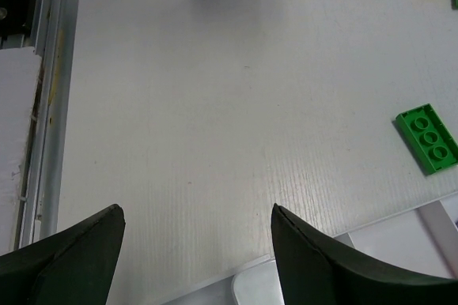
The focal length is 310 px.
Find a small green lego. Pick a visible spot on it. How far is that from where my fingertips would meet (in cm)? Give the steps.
Where the fingertips would meet: at (196, 213), depth: about 14.9 cm
Small green lego: at (432, 142), depth: about 28.4 cm
Forward = object depth - fingertip depth = 28.4 - 14.9 = 13.5 cm
Right of the fingertips: about 21.2 cm
Down from the fingertips: about -5.0 cm
Straight-line distance = sqrt(forward^2 + right^2 + down^2) = sqrt(13.5^2 + 21.2^2 + (-5.0)^2) = 25.6 cm
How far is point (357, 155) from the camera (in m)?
0.298
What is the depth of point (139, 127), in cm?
32.8
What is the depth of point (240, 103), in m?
0.326
